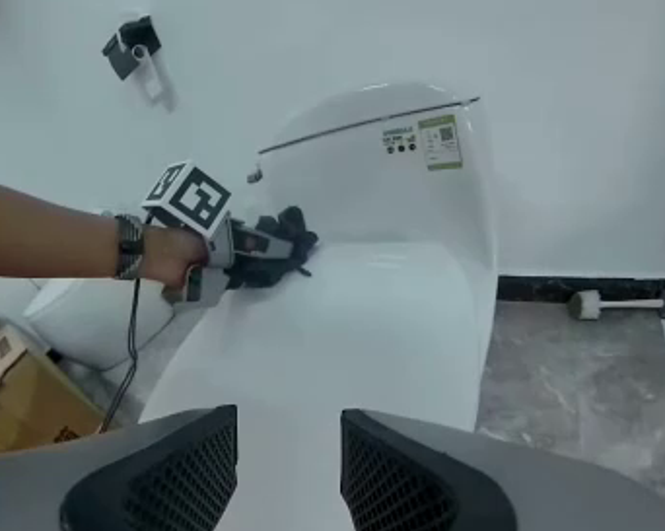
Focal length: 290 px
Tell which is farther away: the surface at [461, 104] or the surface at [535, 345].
The more distant is the surface at [535, 345].
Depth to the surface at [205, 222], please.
Somewhere near 0.286 m.
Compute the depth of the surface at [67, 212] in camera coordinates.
That's 0.225 m.
